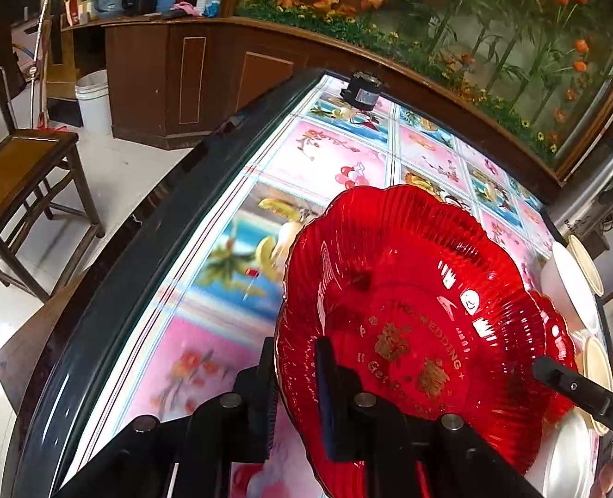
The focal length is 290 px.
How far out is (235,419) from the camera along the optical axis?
7.0cm

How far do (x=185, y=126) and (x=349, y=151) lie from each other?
1.308 m

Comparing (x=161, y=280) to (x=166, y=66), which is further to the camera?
(x=166, y=66)

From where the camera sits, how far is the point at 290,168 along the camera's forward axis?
288 millimetres

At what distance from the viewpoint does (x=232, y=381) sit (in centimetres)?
15.3

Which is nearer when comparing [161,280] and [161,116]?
[161,280]

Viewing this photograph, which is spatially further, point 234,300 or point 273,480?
point 234,300

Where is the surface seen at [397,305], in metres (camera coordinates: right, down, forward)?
(0.062, 0.037, 0.184)

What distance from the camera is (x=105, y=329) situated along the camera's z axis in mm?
143

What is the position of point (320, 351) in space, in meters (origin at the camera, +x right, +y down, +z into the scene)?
(0.006, 0.040, 0.107)

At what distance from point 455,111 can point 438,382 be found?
4.100ft

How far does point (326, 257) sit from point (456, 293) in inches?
4.34

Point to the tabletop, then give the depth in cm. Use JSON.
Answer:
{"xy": [338, 153], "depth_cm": 33.2}

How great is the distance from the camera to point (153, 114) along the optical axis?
118.8cm

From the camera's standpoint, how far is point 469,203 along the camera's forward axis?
371 mm

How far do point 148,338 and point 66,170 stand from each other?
3.108ft

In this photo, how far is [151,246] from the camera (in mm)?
189

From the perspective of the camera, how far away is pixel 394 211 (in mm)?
197
